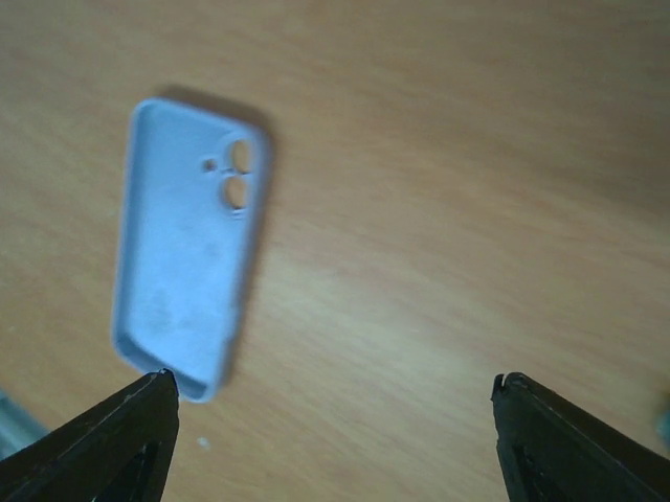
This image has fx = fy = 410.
In gripper-forward terms, how far away is the lilac case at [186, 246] from the tips in mm? -> 124 mm.
Tell me which way, left or right, the TCP should go for the lilac case. -> Left.
